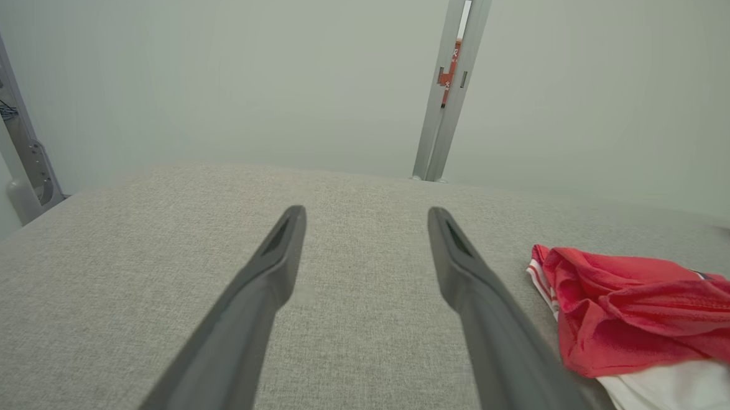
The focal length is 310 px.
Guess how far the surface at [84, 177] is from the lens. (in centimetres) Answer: About 78.7 centimetres
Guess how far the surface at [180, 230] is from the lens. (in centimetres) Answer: About 29.5 centimetres
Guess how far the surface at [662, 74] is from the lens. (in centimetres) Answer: About 65.3 centimetres
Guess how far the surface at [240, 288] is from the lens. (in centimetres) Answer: About 7.0 centimetres
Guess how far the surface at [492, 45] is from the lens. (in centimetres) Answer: About 62.6 centimetres
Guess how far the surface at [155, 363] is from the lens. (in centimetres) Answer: About 18.7 centimetres
